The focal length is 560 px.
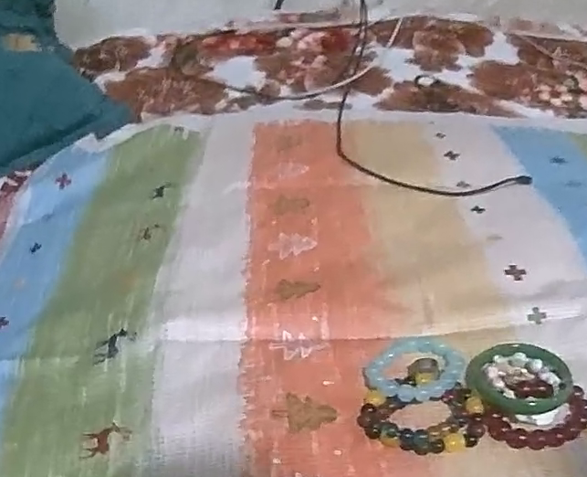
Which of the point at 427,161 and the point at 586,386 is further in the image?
the point at 427,161

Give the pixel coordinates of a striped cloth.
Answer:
(37, 418)

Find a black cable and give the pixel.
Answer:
[403, 185]

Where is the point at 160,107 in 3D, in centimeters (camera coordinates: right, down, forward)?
(-20.8, -20.6, 83.7)

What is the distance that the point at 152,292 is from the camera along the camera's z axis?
1.521 feet

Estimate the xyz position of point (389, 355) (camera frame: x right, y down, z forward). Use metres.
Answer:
(0.069, 0.084, 0.395)

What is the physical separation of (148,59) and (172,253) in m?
0.58

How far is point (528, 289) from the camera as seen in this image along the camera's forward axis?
0.45 metres

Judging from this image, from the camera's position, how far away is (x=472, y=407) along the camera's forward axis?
0.35 meters

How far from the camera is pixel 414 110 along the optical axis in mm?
800

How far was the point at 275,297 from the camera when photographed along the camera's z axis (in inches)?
17.82

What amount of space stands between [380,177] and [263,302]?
0.766ft

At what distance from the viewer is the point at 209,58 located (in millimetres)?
936

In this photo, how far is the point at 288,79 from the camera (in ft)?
2.83

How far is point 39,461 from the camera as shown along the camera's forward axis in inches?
13.13

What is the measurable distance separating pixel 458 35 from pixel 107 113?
0.61m

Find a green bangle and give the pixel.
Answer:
(517, 378)

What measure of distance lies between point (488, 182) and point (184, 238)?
333mm

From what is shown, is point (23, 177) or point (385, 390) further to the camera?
point (23, 177)

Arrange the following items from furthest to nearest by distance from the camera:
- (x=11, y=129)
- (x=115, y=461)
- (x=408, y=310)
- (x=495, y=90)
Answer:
(x=495, y=90) → (x=11, y=129) → (x=408, y=310) → (x=115, y=461)
